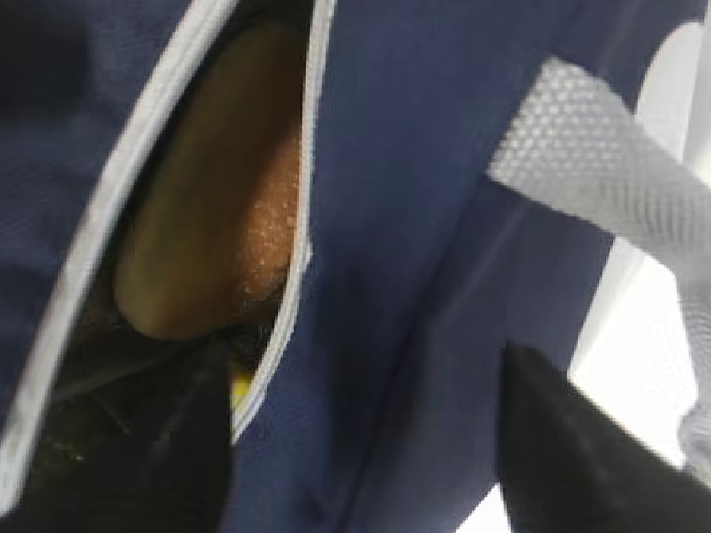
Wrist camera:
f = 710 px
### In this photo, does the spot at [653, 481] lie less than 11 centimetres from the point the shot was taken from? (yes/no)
yes

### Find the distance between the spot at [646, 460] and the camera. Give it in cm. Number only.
8.4

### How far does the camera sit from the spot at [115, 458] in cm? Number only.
8.7

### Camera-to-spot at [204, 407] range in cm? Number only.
10.3

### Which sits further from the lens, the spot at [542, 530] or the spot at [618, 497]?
spot at [542, 530]

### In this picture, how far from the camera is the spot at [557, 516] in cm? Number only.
9.2

